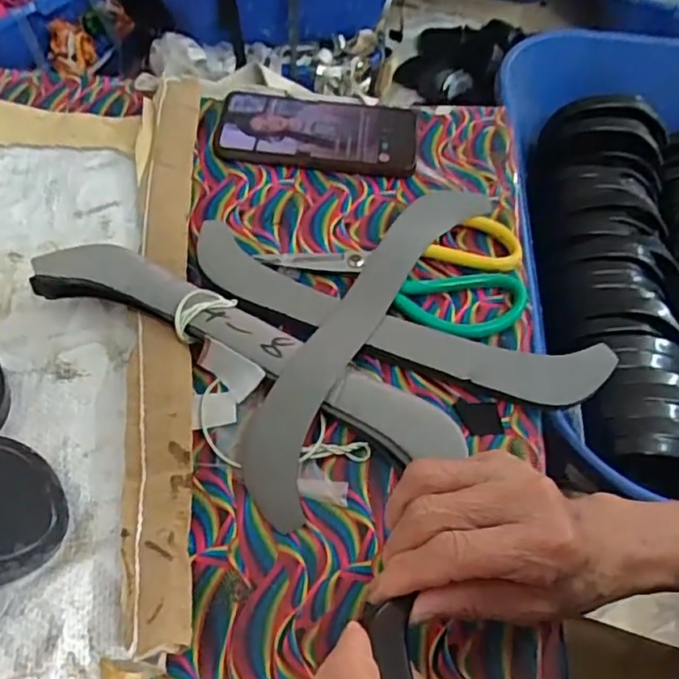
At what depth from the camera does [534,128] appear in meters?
0.806

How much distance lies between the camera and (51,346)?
0.409 m

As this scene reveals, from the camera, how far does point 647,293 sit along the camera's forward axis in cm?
65.7

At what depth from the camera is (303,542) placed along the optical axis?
1.137 feet

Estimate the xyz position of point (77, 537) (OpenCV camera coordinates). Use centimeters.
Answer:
(-14.7, 11.1, 33.7)

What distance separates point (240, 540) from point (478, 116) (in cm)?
43.7

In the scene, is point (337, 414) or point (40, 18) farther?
point (40, 18)

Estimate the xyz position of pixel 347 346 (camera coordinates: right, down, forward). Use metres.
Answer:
(0.005, 0.006, 0.415)

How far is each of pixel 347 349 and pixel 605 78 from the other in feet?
1.904

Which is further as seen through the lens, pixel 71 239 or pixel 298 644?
pixel 71 239

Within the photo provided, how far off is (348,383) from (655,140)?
0.598 metres

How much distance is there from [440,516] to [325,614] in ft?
0.356

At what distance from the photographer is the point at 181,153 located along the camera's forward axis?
518 mm

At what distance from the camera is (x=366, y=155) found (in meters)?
0.534

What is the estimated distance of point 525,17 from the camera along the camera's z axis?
2.436 meters

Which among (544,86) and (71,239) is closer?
(71,239)

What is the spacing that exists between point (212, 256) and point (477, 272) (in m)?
0.192

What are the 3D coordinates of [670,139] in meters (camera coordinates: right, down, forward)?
(0.395, -0.234, 0.790)

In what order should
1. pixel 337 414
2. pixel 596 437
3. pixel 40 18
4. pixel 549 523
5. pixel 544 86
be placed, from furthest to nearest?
pixel 40 18, pixel 544 86, pixel 596 437, pixel 337 414, pixel 549 523

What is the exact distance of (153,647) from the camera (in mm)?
273

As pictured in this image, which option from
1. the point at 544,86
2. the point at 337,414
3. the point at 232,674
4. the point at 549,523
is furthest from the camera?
the point at 544,86

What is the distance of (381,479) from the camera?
0.375 meters

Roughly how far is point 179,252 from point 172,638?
266 millimetres
